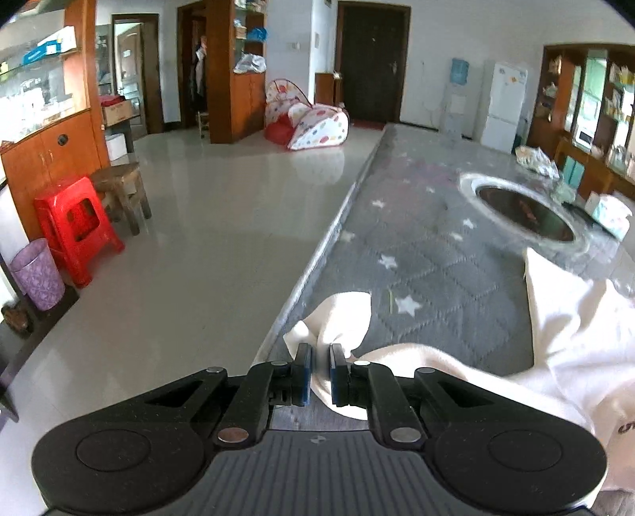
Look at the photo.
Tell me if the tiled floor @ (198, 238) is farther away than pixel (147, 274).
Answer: Yes
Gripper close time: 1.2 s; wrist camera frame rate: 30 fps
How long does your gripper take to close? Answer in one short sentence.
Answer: My gripper takes 1.2 s to close.
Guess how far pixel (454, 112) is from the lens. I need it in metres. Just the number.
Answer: 3.40
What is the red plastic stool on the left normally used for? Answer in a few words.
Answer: Sitting on
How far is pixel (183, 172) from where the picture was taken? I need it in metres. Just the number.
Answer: 2.31
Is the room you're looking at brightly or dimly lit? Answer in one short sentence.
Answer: The room is brightly lit.
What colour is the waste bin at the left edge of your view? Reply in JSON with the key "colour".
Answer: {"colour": "purple"}
